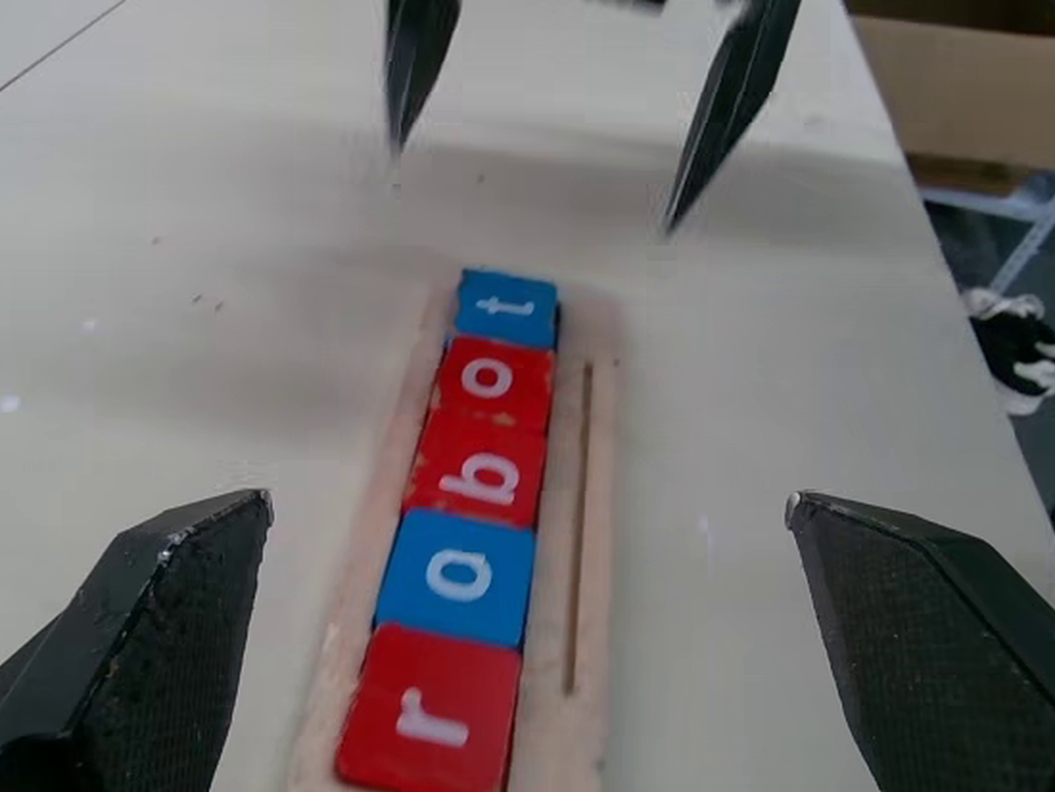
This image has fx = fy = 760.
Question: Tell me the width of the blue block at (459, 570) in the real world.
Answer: 3.1 cm.

